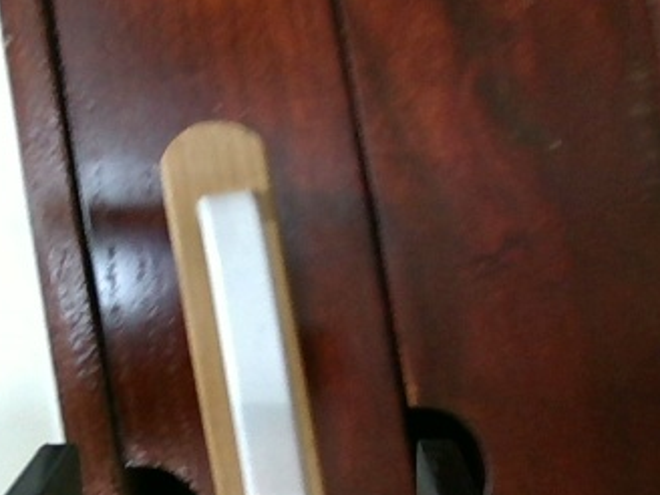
viewer distance to pixel (180, 246):
21.5 cm
pixel of the white bar:
(262, 431)
